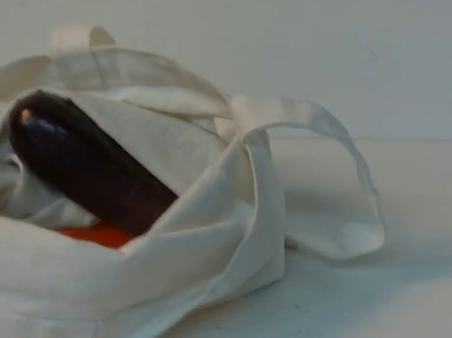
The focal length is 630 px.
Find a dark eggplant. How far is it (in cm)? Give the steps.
Pixel: (70, 153)
Opposite edges: (60, 191), (109, 136)
Span in pixels = sqrt((109 - 60)**2 + (191 - 136)**2) = 74 px
Real span ~ 4.7 cm
Distance from the camera = focal length * real span / span in pixels = 630 * 4.7 / 74 = 40.0 cm
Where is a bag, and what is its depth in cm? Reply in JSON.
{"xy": [20, 287], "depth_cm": 31.5}
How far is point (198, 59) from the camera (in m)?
0.629
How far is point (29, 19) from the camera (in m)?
0.620
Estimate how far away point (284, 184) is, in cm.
56.2
